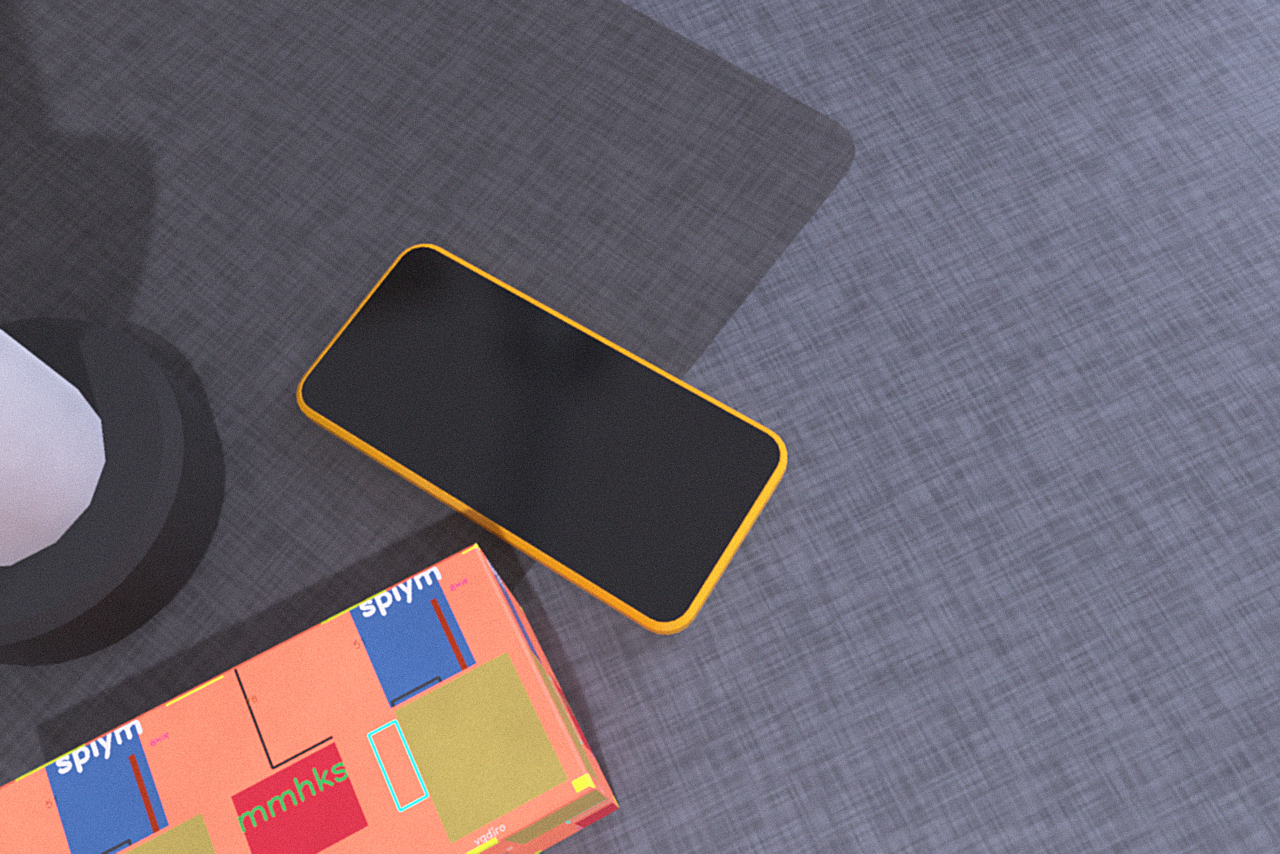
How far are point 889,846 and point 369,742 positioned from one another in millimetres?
140

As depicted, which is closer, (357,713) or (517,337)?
(357,713)

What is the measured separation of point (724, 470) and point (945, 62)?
16.9cm

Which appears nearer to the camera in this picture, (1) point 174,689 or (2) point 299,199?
(1) point 174,689

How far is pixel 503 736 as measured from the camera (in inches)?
9.81

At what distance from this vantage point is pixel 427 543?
0.339 meters

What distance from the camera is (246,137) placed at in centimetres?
39.9

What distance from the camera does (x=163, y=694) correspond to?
32.7cm

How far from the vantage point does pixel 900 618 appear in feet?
1.058

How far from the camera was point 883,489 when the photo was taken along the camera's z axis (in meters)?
0.337

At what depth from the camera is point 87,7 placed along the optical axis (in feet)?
1.395

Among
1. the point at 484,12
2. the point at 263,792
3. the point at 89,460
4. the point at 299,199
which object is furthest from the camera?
the point at 484,12

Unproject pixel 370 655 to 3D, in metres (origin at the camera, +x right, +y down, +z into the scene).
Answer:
(-0.061, 0.051, 0.258)

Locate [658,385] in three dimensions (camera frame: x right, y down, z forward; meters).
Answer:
(0.006, -0.012, 0.345)

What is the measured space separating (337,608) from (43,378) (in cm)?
10.0

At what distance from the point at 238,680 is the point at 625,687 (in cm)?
10.8

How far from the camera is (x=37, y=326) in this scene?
0.335m
